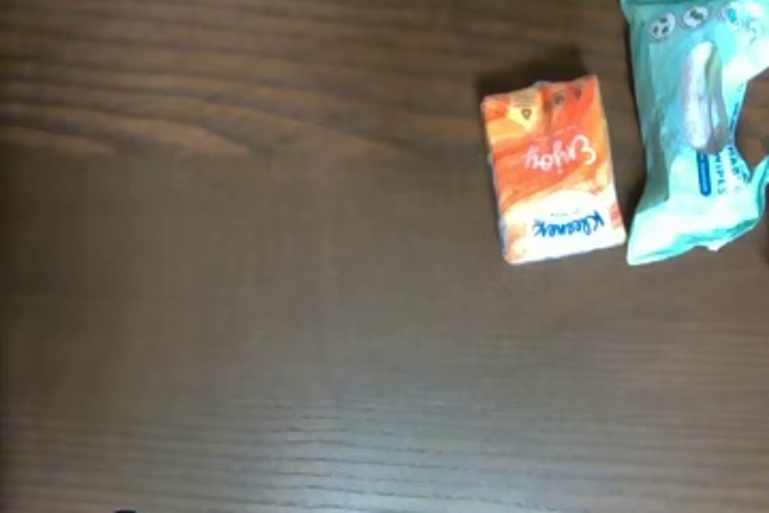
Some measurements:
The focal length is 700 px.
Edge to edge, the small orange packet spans 0.049 metres.
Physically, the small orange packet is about 0.075 metres in length.
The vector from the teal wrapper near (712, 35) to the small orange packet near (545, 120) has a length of 0.076 metres.
